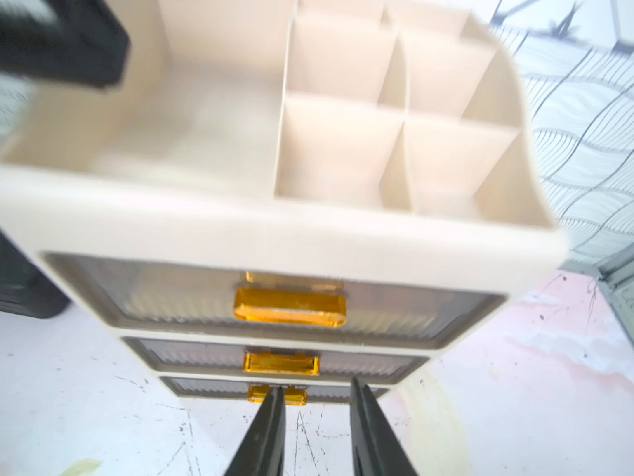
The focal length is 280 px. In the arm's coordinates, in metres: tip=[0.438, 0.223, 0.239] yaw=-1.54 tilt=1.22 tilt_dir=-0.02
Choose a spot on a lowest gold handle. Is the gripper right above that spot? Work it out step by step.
Lowest gold handle: at (297, 395)
Going straight down, the gripper lands at: (284, 475)
Offset right in the image ≈ 0.003 m
Offset up in the image ≈ 0.043 m
Image right, in the arm's axes = (cos(yaw), sin(yaw)) = (cos(-1.54), sin(-1.54)) = (0.031, -1.000)
Image up, in the arm's axes = (-sin(yaw), cos(yaw)) = (1.000, 0.031)
Move = offset right × image right + offset up × image up = 0.003 × (0.031, -1.000) + 0.043 × (1.000, 0.031) = (0.043, -0.002) m
Target = tip + move = (0.438, 0.223) + (0.043, -0.002) = (0.481, 0.221) m
Distance to move = √(0.043² + (-0.002)²) = 0.043 m
Lined up (within 0.02 m)? 0.043 ≥ 0.02, so no
